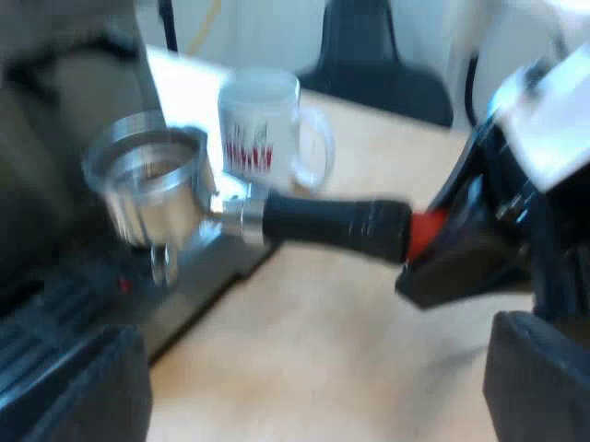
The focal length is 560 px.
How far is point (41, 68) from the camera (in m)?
0.329
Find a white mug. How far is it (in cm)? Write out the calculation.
Pixel: (261, 114)
Endpoints: (220, 129), (330, 129)
Size in pixels = 330 - 220 = 110 px
Actual size ~ 10.7 cm
Distance from the camera = focal length * actual size / size in pixels = 560 * 10.7 / 110 = 54.5 cm
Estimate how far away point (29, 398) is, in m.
0.087
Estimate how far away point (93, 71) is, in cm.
43.3
